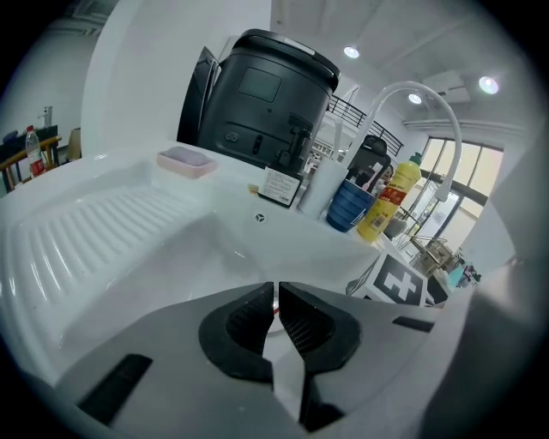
> what's the gap in depth from the spot at pixel [389, 195] to the spot at pixel [347, 273]
A. 53 mm B. 79 mm C. 35 mm
A
> what's the gap in depth from the spot at pixel [218, 285] to the spot at pixel [208, 110]
A. 110 mm B. 207 mm
B
